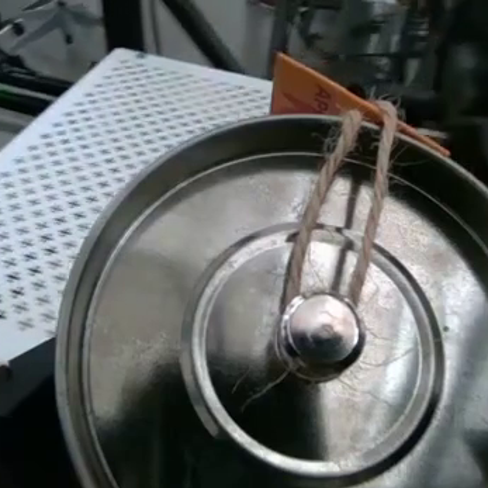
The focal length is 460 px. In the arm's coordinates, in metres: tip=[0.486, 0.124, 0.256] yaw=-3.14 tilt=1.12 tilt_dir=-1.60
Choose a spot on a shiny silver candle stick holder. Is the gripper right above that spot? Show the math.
Shiny silver candle stick holder: pixel (318, 331)
Where the gripper would land: (290, 328)
Gap right in the image: about -0.001 m
Gap up in the image: about -0.022 m
Image right, in the arm's axes = (cos(yaw), sin(yaw)) = (cos(-3.14), sin(-3.14)) = (-1.000, -0.002)
Image up, in the arm's axes = (-sin(yaw), cos(yaw)) = (0.002, -1.000)
Move = gap right * image right + gap up * image up = -0.001 * (-1.000, -0.002) + (-0.022) * (0.002, -1.000) = (0.001, 0.022) m
Target = tip + move = (0.486, 0.124) + (0.001, 0.022) = (0.487, 0.146) m
Length of the move = sqrt(0.001^2 + 0.022^2) = 0.022 m
Lined up (within 0.02 m)? 0.022 >= 0.02, so no
